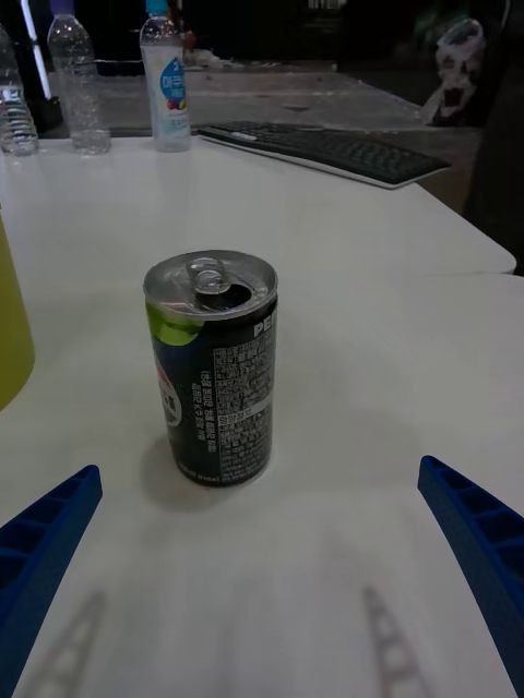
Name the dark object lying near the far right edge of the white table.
It is a computer keyboard.
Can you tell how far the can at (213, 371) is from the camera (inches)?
6.5 inches
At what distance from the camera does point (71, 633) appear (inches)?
6.3 inches
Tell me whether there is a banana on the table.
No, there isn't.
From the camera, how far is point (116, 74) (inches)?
179.1 inches
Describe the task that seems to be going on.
The gripper seems to be approaching a drink can on a table to pick it up.
